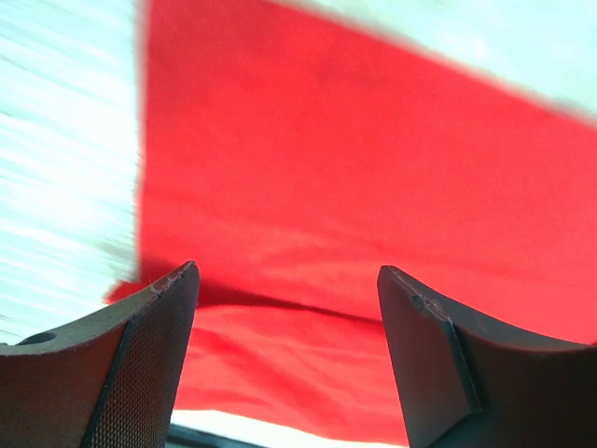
Distance between end-effector fingertips and the red cloth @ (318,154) (inches)?
3.6 inches
